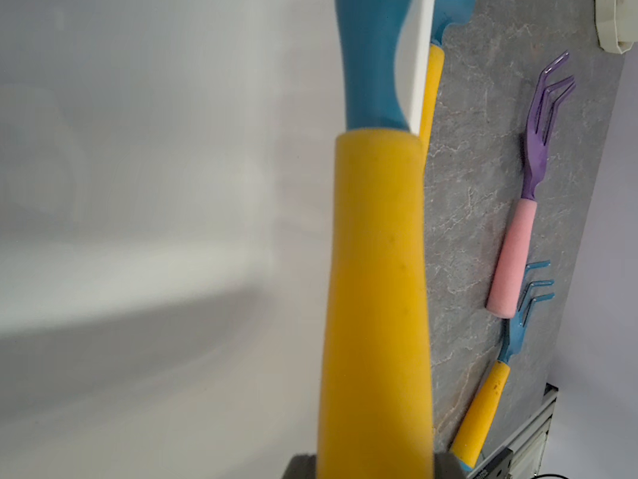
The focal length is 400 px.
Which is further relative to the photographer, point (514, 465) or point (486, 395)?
point (514, 465)

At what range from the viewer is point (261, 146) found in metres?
0.163

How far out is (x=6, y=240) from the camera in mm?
120

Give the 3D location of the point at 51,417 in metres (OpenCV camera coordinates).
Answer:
(-0.084, 0.053, 0.137)

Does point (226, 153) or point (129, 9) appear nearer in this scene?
point (129, 9)

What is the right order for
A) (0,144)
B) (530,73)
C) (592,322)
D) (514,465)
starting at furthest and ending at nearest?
(592,322)
(514,465)
(530,73)
(0,144)

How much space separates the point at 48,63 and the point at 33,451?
110 millimetres

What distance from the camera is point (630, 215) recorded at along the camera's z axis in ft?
1.736

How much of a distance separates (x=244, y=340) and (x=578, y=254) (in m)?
0.549

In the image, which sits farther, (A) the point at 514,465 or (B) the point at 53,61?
(A) the point at 514,465

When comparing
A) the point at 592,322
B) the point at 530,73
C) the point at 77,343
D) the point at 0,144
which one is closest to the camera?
the point at 0,144

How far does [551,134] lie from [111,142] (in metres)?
0.389

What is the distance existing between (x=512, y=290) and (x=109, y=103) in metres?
0.323

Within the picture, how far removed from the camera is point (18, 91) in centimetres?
11.6

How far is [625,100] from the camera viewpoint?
20.55 inches

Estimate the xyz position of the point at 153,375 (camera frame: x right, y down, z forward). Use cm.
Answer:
(-6.0, 4.8, 15.6)

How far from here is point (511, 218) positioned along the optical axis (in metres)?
0.349

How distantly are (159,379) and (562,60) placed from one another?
0.400 m

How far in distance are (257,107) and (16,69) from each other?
7.1 cm

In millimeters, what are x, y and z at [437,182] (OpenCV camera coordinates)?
(79, -35, 257)

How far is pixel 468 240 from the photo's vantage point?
302 mm

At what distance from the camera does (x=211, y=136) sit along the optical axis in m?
0.151

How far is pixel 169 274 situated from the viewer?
5.98 inches
